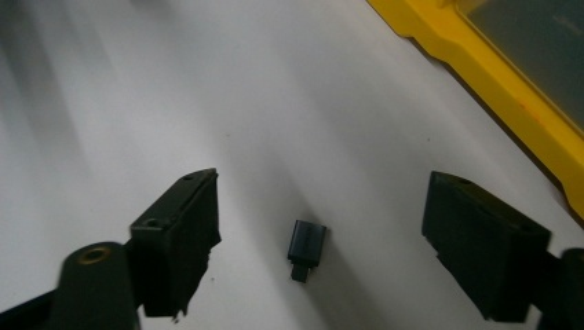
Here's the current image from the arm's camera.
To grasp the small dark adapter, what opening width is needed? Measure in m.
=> about 0.013 m
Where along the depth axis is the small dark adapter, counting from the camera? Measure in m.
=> about 0.133 m
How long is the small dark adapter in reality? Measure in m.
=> about 0.026 m
